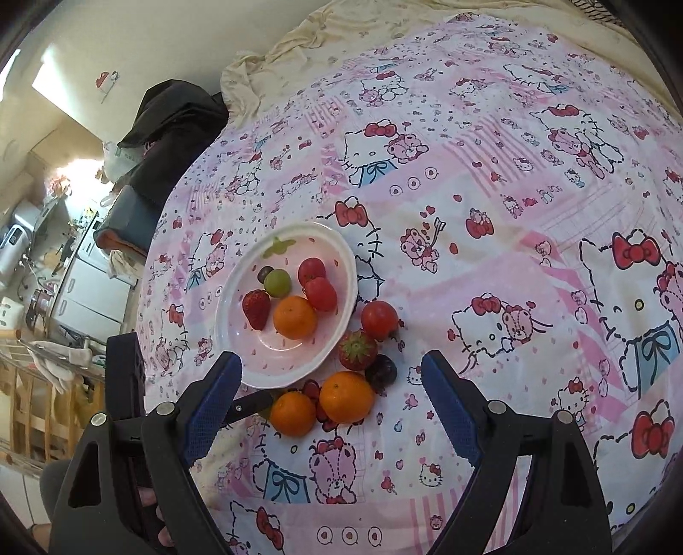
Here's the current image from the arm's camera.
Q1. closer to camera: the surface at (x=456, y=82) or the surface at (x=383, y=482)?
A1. surface at (x=383, y=482)

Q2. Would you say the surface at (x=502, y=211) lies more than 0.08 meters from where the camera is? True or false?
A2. true

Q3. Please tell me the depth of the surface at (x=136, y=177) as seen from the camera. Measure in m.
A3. 0.570

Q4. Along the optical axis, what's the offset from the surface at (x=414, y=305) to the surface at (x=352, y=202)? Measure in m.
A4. 0.072

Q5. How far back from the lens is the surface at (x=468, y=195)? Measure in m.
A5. 0.217

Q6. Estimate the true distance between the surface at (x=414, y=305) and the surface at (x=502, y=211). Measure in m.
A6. 0.119

